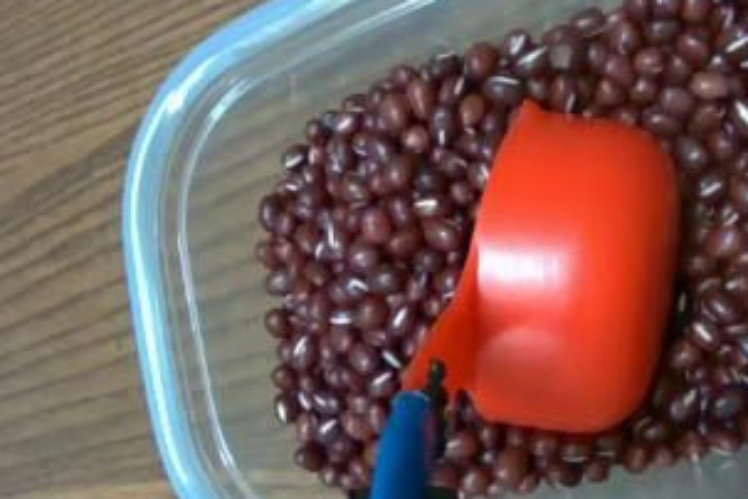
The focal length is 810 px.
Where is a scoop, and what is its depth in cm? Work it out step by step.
Position in the image: (549, 332)
Endpoints: (510, 420), (628, 125)
Size in the image = sqrt((628 - 510)^2 + (420 - 125)^2) = 318 px
Physical size: about 6.0 cm
Depth = focal length * physical size / size in the image = 810 * 6.0 / 318 = 15.3 cm
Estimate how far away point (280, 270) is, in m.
0.189
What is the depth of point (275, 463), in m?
0.175
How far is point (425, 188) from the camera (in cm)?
16.7
